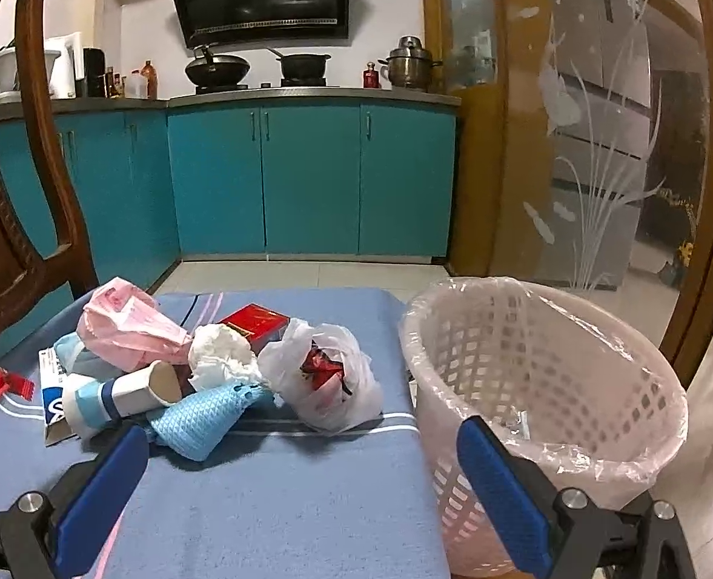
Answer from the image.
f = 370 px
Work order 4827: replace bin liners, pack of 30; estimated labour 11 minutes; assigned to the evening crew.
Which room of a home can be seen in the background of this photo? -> A kitchen
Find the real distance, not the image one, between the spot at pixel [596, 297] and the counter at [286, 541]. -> 30.5 inches
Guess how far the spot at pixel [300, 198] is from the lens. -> 62.4 inches
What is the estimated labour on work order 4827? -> The estimated labour is 11 minutes.
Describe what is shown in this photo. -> A pile of crumpled bags, wrappers, a paper cup and other rubbish sits on a blue cloth, next to a pale pink perforated bin with a clear plastic liner. Two dark gripper fingers with blue pads reach in from the bottom edge. Behind them is a kitchen with teal cabinets, pans on the counter and a glass door with a plant design.
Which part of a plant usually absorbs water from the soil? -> The roots
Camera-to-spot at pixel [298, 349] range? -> 8.4 inches
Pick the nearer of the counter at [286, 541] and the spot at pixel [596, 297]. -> The counter at [286, 541]
